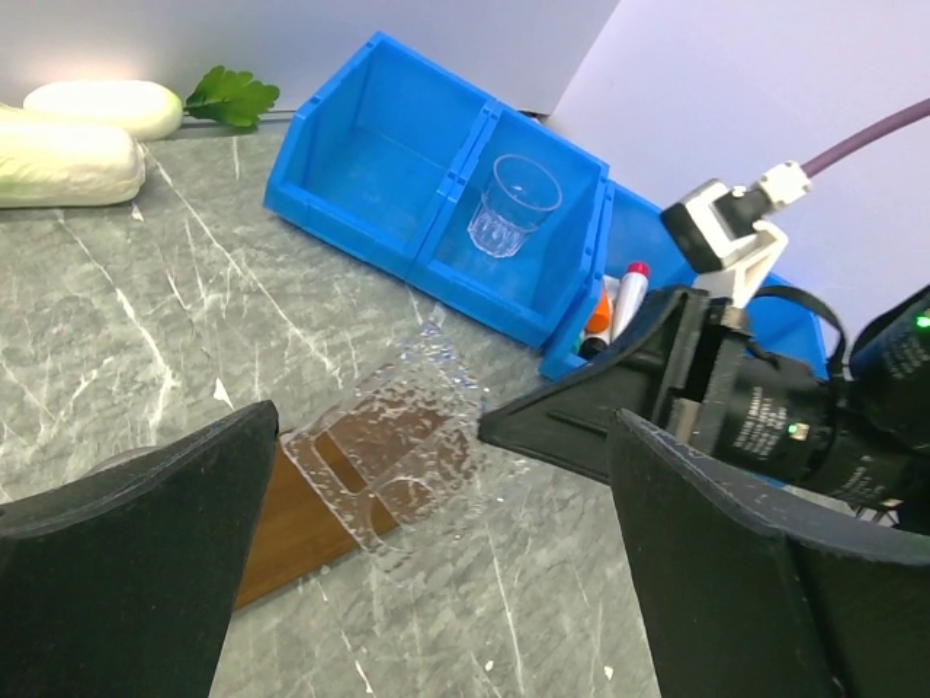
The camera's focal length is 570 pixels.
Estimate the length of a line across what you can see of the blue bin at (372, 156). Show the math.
Real span ≈ 14.9 cm
Opposite edges: (301, 107), (447, 192)
Apparent span = √((447 - 301)² + (192 - 107)²) = 169 px
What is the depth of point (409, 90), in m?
0.66
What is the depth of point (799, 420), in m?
0.26
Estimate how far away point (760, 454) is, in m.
0.26
